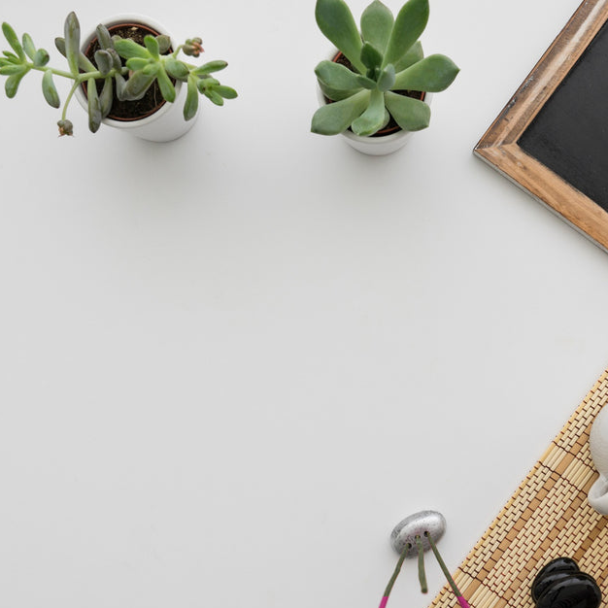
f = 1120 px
**How wide should I open the fingers to get around the green plant leaf at x=427, y=75? Report lengths in centimeters. Reply in plain English.**
Measured across, the green plant leaf at x=427, y=75 comes to 2.1 cm.

**Distance, the green plant leaf at x=427, y=75 to the trailing succulent plant at x=112, y=71? Report lengths in centimeters. Reply in plain English.**
In the real scene, the green plant leaf at x=427, y=75 and the trailing succulent plant at x=112, y=71 are separated by 19.2 cm, point to point.

